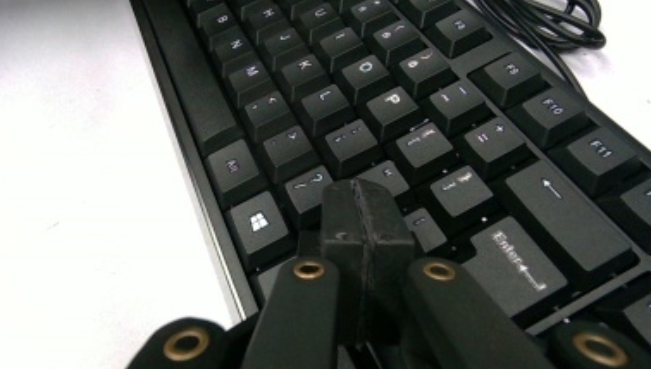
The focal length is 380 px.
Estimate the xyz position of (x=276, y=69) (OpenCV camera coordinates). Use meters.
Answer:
(-0.020, -0.046, 0.149)

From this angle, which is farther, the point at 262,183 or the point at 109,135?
the point at 109,135

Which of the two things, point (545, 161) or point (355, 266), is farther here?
point (545, 161)

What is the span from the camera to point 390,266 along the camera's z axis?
0.236 ft

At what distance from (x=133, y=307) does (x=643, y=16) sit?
23.5cm

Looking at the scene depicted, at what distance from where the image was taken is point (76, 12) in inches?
8.48

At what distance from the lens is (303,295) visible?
0.202 feet

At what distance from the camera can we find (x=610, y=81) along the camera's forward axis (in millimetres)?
148

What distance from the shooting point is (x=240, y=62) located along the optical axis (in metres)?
0.15

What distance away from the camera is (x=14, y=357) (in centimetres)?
12.3

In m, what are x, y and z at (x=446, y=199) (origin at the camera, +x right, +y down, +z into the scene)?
(0.035, 0.004, 0.110)

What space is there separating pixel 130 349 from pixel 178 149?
7.8cm

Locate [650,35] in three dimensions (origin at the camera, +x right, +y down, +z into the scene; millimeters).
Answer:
(134, -61, 157)

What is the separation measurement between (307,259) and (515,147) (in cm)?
7.9

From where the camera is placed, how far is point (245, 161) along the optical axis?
128 mm

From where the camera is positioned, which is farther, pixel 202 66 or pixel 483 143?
pixel 202 66

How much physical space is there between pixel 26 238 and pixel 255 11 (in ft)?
0.44

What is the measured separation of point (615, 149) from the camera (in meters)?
0.11

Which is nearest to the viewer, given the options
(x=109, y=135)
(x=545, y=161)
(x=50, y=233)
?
(x=545, y=161)

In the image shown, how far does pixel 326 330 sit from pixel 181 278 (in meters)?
0.09

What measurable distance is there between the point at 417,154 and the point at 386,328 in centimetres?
6.0

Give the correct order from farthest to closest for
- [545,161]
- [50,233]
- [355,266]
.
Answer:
[50,233] → [545,161] → [355,266]

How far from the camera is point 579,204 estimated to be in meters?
0.10
